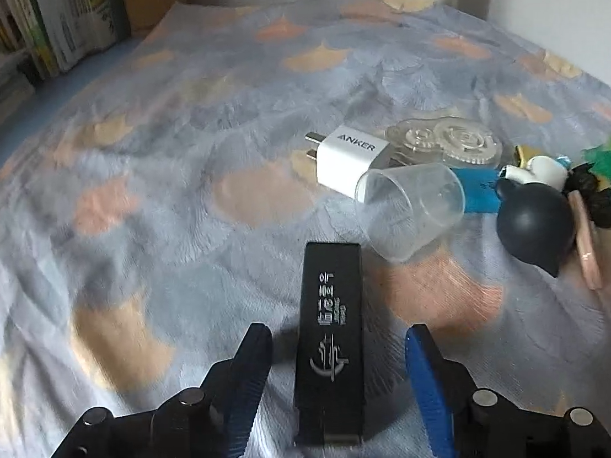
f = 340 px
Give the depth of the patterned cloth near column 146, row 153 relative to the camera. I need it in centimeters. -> 19.2
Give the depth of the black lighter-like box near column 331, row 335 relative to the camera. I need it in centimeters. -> 11.7
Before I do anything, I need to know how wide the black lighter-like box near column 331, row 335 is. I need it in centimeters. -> 2.3
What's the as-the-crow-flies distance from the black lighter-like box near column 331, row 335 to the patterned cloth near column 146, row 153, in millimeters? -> 171
